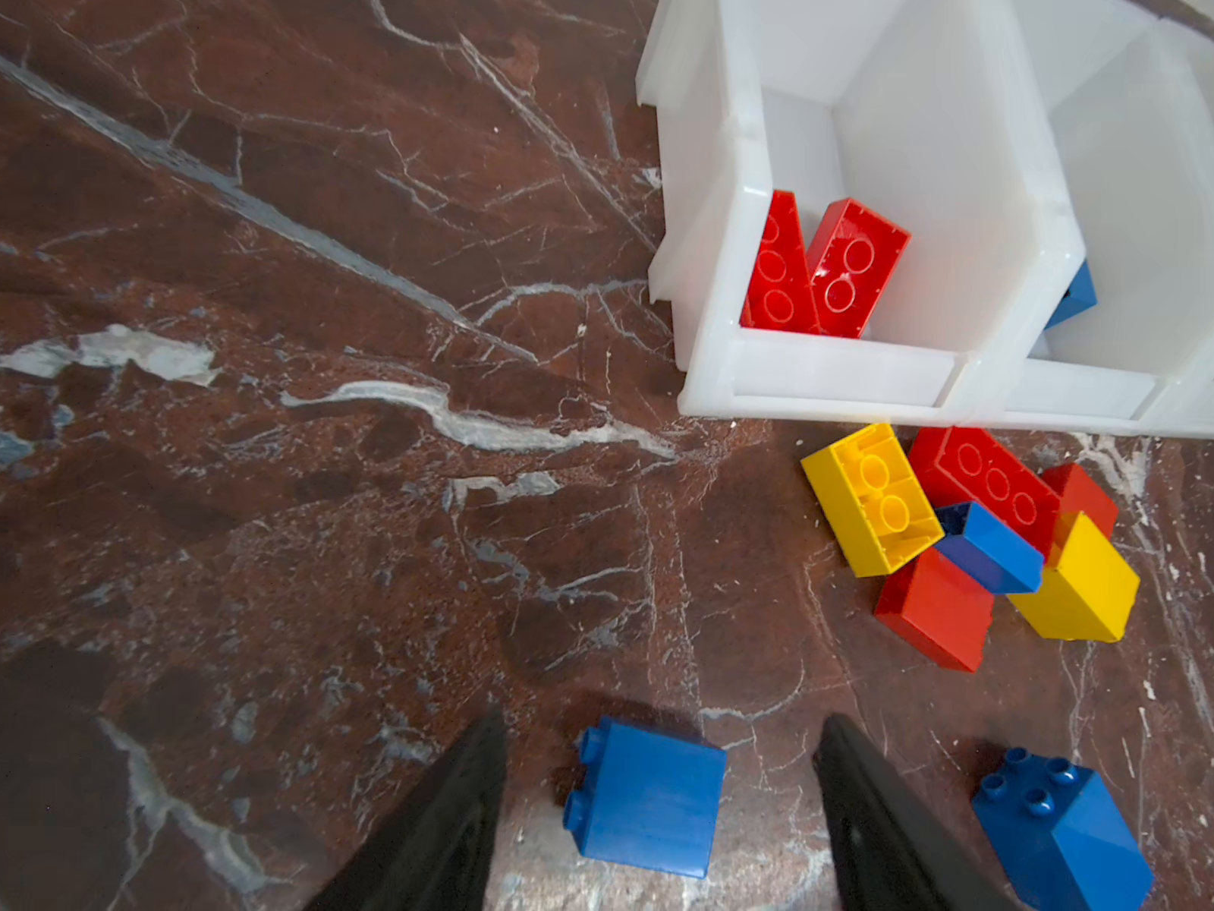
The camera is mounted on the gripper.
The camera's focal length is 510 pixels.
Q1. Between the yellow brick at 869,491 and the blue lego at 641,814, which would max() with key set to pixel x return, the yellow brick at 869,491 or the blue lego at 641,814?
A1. The yellow brick

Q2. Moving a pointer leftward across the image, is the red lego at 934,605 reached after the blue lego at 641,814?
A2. No

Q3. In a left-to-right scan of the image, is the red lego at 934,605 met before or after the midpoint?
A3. After

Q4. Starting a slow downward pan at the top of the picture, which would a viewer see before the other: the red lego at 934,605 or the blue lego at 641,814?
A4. The red lego

